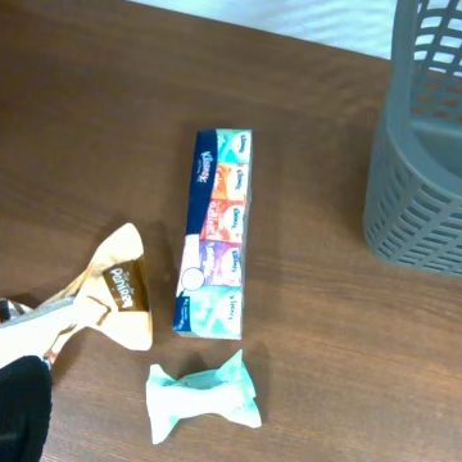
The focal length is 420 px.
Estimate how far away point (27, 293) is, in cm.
50.7
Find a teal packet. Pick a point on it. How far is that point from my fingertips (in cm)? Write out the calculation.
Where the fingertips would meet: pixel (280, 379), depth ≈ 9.5 cm
Teal packet: pixel (211, 392), depth ≈ 43.3 cm
Ahead = object depth - fingertip depth = 43.3 - 9.5 = 33.8 cm
Right of the fingertips ≈ -7.6 cm
Down from the fingertips ≈ 13.3 cm
Straight-line distance = sqrt(ahead^2 + right^2 + down^2) = sqrt(33.8^2 + (-7.6)^2 + 13.3^2) = 37.1 cm
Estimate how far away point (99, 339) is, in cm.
49.3
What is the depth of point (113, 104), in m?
0.621
